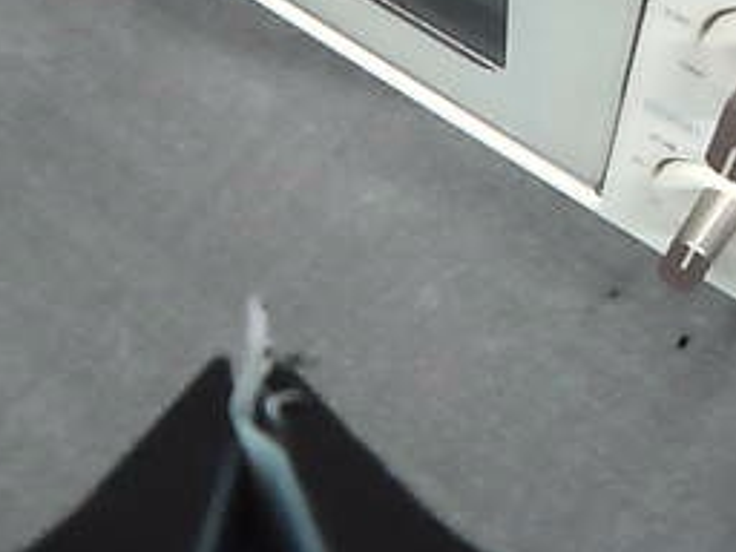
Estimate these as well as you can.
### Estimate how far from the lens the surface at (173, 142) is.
426 millimeters

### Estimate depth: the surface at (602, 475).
387 millimeters

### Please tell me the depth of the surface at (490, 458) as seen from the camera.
391 millimeters

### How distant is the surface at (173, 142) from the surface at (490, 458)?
143 millimeters

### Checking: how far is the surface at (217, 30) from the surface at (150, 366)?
119 millimeters

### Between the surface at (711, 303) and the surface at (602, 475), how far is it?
62 millimeters

